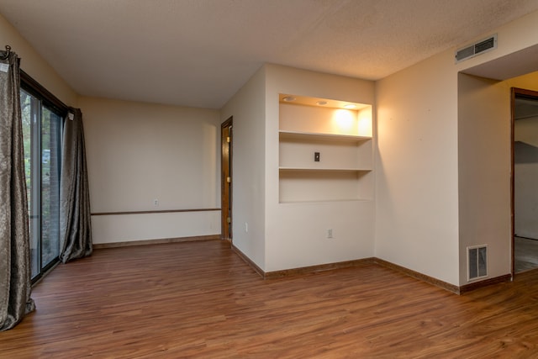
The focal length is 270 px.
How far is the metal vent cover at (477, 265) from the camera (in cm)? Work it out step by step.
Opposite edges: (476, 246), (477, 279)
True size: about 36.2 cm
Size in pixels = sqrt((477 - 476)^2 + (279 - 246)^2) = 33 px
Depth = focal length * true size / size in pixels = 270 * 36.2 / 33 = 296.2 cm
